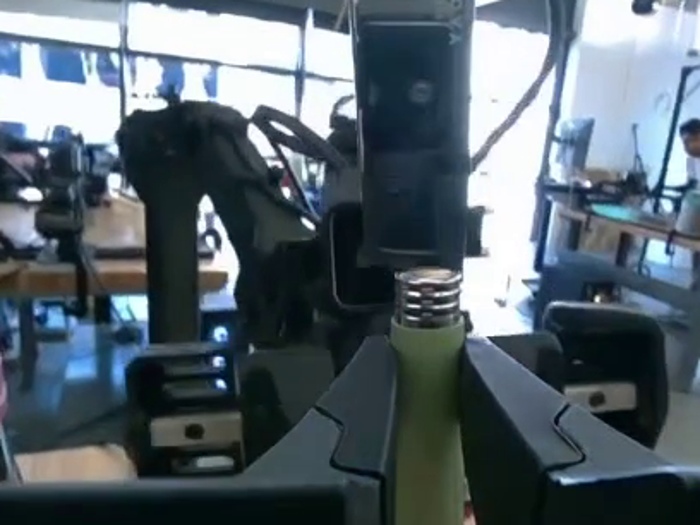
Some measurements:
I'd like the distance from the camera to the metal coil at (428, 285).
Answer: It's 9.8 cm away.
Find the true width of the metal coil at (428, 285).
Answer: 1.1 cm
